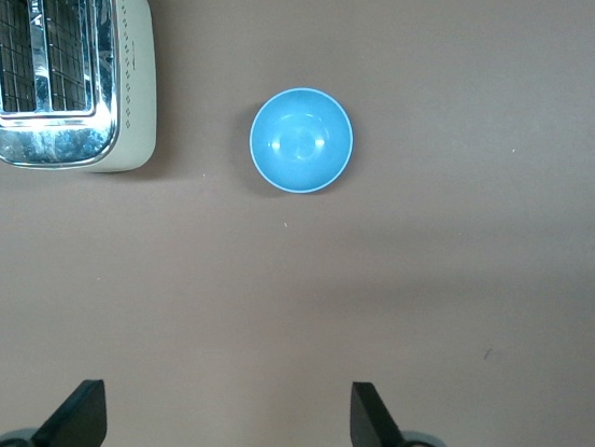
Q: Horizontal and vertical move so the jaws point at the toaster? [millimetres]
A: 196 to the left and 245 up
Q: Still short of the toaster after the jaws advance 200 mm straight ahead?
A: Yes.
